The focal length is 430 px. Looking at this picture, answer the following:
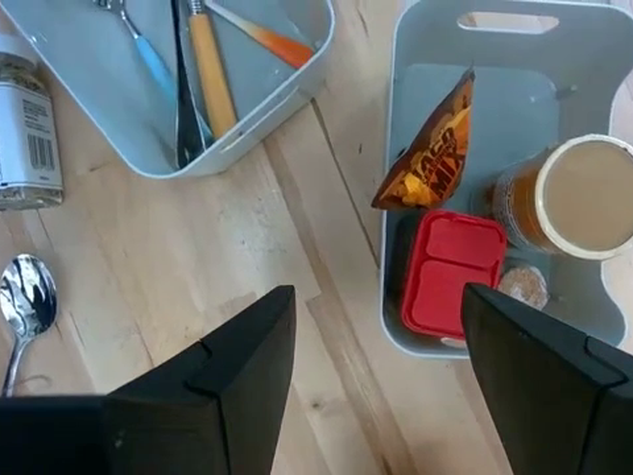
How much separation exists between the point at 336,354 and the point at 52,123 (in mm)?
255

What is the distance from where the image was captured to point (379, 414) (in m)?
0.31

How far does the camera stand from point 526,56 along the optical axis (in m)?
0.28

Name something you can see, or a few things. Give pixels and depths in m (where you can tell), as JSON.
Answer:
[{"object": "light grey bin", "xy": [613, 79], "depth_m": 0.239}, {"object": "orange snack bag", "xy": [429, 157]}]

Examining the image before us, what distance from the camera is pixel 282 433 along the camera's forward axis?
314 mm

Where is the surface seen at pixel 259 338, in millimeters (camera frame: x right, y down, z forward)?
(-10, 18, 76)

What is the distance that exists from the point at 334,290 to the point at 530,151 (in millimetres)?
173

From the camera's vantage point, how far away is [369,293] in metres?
0.31

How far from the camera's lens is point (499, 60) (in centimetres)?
28.3

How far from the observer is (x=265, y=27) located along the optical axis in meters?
0.30

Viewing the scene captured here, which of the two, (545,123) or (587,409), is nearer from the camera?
(587,409)

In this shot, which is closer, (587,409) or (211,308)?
(587,409)

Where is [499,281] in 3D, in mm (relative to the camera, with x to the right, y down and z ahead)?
(105, 25, 240)

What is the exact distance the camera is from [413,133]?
0.30 m

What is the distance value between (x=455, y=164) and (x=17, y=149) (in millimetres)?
272

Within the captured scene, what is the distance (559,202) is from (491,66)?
0.479 feet

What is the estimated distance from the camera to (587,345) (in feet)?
0.23

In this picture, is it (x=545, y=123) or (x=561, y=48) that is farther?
(x=545, y=123)
